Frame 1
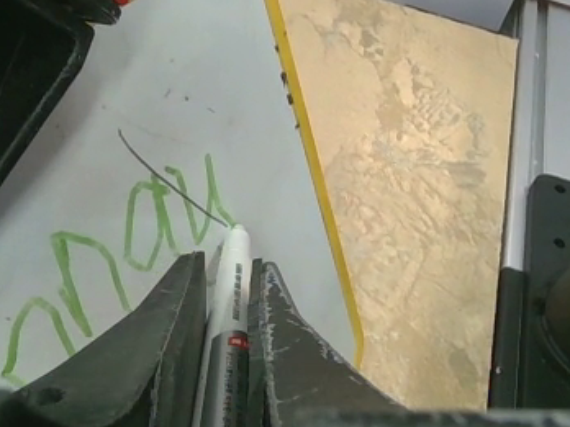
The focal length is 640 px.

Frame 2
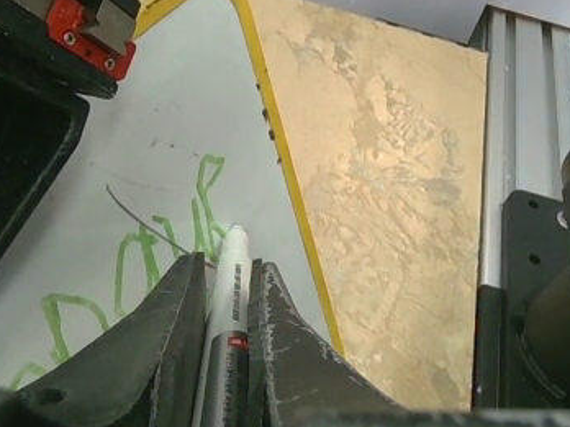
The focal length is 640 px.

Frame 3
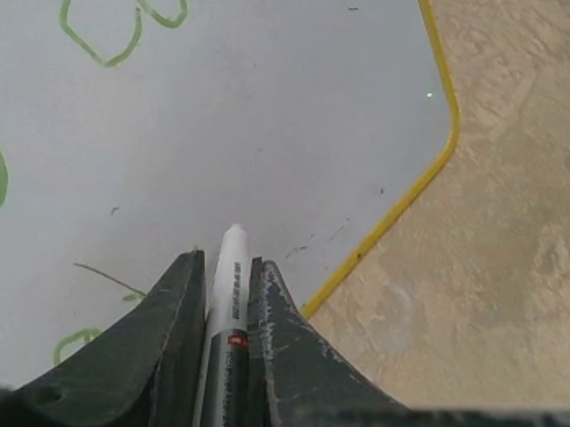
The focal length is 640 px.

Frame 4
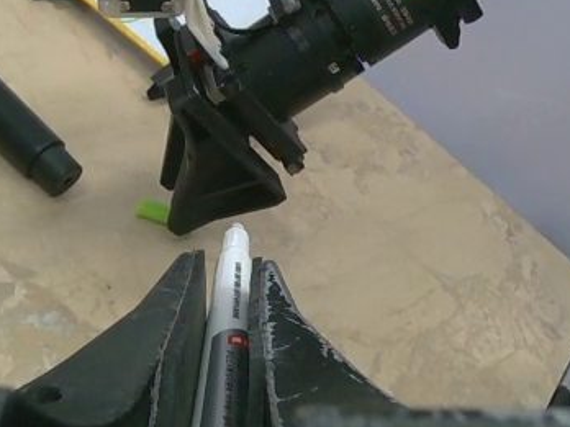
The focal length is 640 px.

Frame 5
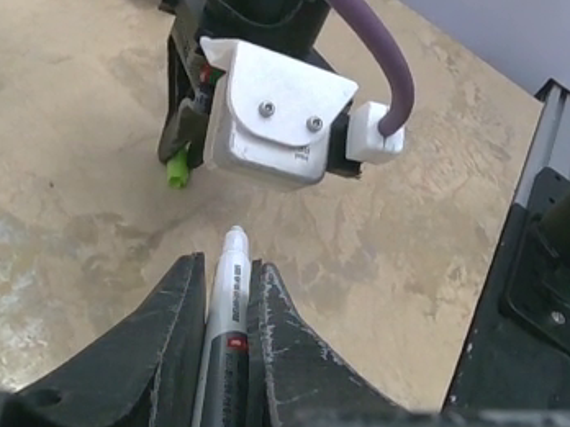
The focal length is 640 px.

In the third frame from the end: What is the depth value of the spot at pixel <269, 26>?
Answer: Around 8.6 in
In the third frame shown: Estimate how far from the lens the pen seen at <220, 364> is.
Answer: Around 4.5 in
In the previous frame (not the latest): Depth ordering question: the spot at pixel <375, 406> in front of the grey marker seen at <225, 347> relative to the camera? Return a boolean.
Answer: True
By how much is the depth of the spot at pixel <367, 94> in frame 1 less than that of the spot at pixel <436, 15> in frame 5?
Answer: 12.2 in
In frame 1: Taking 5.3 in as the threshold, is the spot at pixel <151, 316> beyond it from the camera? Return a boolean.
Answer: False
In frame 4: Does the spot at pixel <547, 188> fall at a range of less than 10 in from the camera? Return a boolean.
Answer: False
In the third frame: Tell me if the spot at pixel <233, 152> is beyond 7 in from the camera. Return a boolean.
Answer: True
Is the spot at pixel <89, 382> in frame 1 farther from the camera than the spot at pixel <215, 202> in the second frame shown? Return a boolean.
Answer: False
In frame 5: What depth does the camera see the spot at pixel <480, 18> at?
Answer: Around 28.2 in
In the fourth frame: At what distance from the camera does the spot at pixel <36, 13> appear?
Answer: Around 21.0 in
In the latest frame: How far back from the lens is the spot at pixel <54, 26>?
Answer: Around 16.5 in
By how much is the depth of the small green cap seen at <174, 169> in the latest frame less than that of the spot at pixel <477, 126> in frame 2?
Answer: 2.5 in
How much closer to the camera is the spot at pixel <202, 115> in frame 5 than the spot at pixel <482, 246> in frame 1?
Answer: 2.0 in
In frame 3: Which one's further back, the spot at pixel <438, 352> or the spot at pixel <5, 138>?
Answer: The spot at pixel <438, 352>
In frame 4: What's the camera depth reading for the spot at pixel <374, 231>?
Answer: Around 21.7 in
